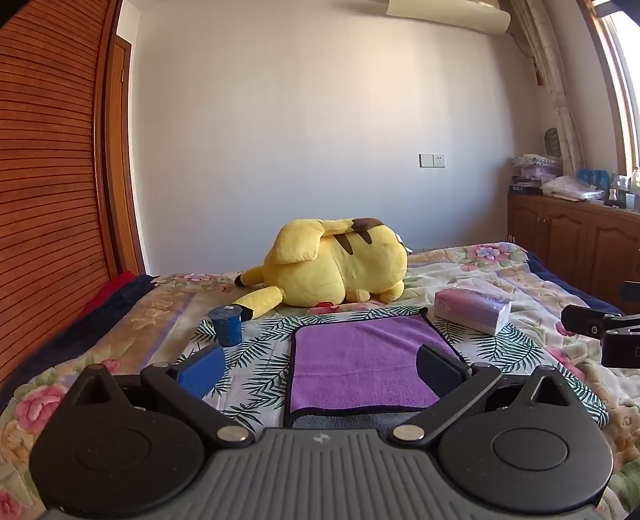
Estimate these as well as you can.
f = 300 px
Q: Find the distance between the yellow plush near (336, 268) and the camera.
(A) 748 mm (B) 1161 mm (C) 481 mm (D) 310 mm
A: A
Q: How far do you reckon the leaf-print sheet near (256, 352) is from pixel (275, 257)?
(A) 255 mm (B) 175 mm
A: A
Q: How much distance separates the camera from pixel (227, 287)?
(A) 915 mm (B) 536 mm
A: A
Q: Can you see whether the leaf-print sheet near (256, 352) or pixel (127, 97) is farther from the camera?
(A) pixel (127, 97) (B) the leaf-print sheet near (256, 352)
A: A
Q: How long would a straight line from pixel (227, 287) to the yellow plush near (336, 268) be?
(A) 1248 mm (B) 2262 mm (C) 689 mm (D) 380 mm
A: D
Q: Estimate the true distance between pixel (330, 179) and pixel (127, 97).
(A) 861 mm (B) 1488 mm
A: B
